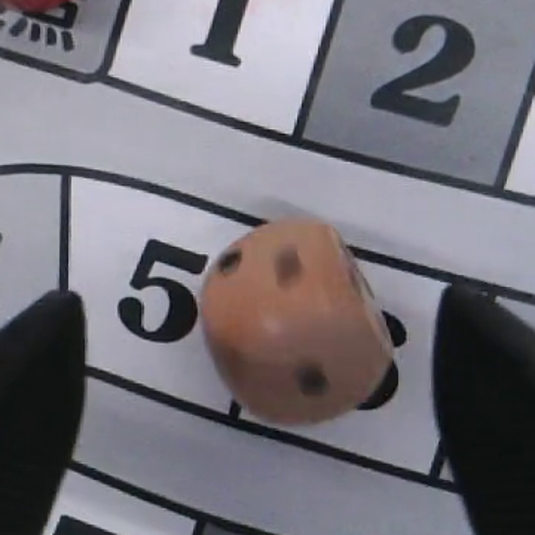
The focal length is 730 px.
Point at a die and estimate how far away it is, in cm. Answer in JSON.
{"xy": [293, 321], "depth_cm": 13.4}
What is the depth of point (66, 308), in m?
0.108
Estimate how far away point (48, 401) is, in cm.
10.0
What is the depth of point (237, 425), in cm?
17.1
